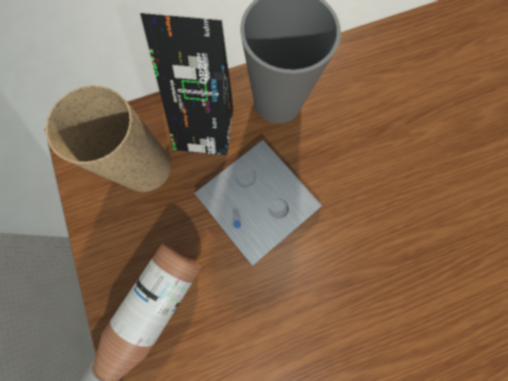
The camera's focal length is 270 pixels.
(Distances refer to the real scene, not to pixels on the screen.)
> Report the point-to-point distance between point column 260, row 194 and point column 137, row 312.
approximately 6 inches
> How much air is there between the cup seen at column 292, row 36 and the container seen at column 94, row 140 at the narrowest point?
approximately 4 inches
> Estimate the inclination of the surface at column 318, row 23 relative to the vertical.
approximately 7°
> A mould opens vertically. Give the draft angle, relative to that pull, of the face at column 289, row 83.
approximately 7°
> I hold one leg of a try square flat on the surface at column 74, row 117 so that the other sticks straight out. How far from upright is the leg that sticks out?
approximately 89°
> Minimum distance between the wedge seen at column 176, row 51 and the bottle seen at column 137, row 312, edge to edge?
approximately 4 inches
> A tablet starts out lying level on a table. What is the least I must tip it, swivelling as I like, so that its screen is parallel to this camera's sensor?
approximately 13°
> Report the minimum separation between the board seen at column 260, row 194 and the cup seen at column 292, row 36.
approximately 1 inch
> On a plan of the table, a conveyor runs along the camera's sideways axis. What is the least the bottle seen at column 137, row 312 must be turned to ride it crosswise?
approximately 30°
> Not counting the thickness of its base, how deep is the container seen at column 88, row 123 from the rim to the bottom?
approximately 4 inches
